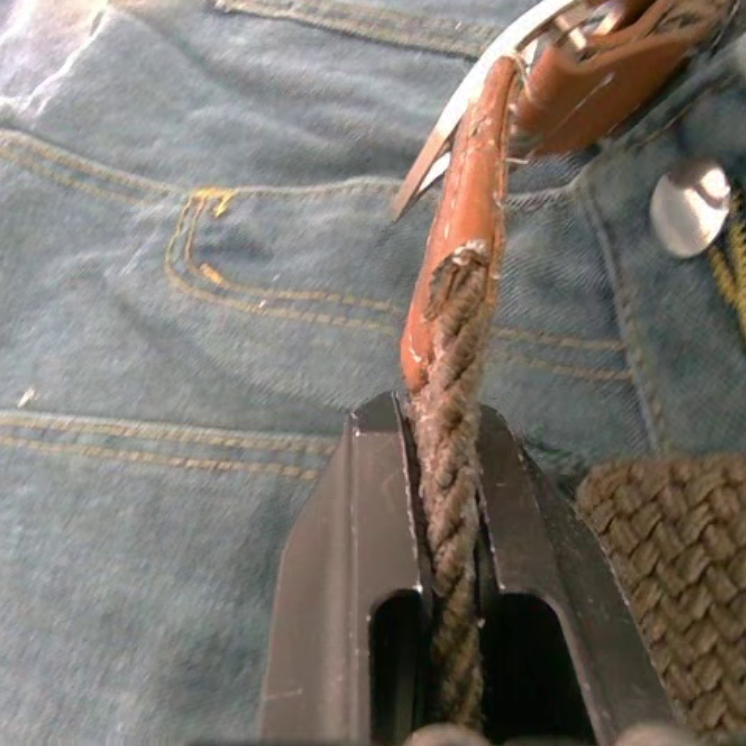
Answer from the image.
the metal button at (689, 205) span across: 0.5 inches
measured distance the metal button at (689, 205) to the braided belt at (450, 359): 2.9 inches
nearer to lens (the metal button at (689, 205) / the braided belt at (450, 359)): The braided belt
